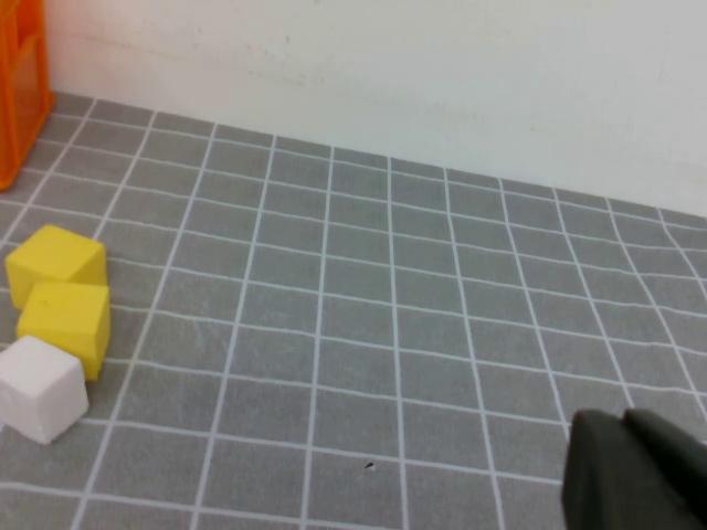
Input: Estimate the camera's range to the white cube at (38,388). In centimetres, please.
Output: about 30 cm
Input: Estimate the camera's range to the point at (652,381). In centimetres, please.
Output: about 47 cm
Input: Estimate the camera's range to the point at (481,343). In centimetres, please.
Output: about 46 cm
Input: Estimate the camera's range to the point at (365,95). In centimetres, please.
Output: about 60 cm
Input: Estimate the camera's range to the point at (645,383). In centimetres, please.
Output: about 47 cm
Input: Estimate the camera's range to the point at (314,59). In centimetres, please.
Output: about 57 cm
